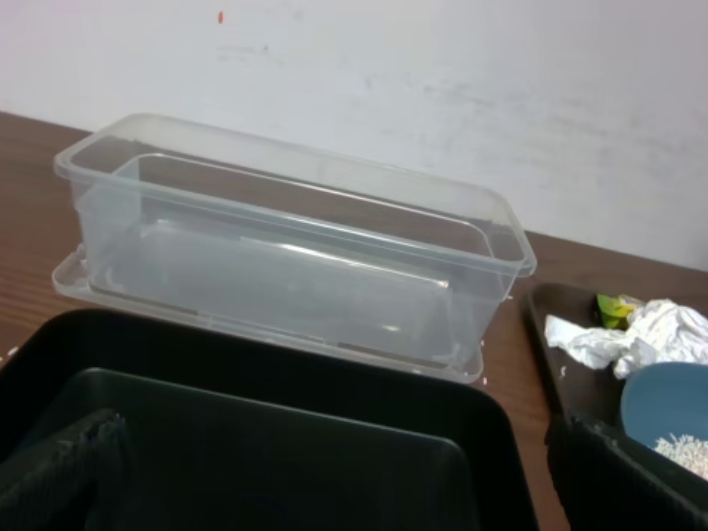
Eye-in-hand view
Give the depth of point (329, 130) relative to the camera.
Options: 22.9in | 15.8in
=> 22.9in
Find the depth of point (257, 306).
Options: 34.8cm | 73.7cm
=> 34.8cm
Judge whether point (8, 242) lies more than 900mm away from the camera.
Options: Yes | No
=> No
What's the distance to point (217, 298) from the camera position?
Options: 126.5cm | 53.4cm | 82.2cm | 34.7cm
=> 34.7cm
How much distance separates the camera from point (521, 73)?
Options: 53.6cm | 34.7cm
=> 53.6cm
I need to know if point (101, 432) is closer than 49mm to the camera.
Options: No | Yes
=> No
